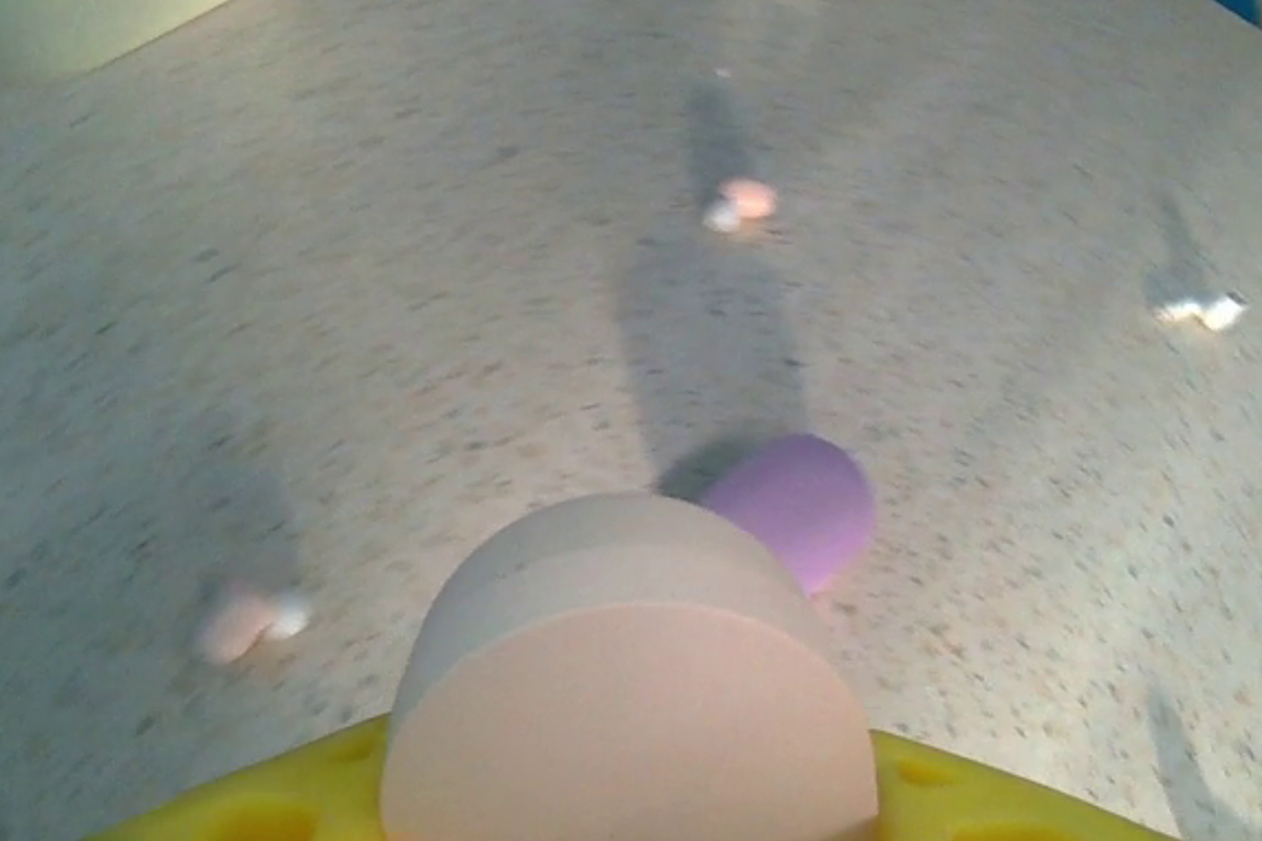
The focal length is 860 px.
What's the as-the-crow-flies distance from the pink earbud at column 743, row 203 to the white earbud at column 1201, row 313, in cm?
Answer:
19.8 cm.
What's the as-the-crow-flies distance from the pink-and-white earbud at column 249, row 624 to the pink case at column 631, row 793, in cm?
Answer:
17.4 cm.
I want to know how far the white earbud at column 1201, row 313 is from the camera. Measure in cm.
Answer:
34.6 cm.
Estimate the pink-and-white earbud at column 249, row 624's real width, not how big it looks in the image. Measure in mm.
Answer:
27 mm.
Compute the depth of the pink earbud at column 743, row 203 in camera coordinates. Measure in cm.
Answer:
30.9 cm.
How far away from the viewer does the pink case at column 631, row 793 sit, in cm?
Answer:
6.3 cm.
